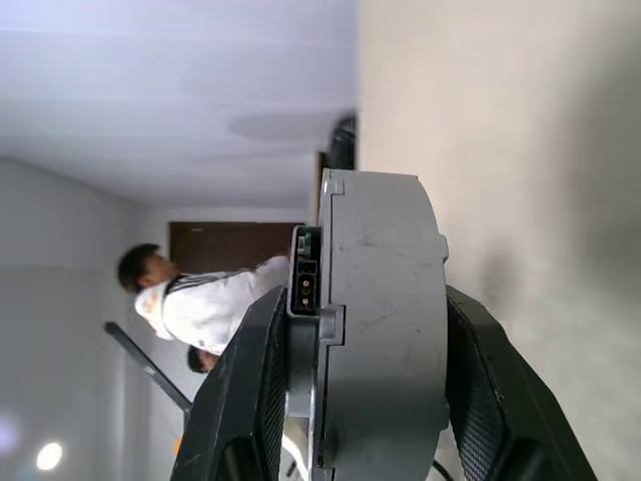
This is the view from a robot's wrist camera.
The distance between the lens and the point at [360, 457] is 3in.
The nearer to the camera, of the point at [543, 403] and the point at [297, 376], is the point at [543, 403].
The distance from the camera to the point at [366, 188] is 4in.
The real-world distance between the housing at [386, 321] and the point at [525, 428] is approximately 1in.
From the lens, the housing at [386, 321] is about 3in away.
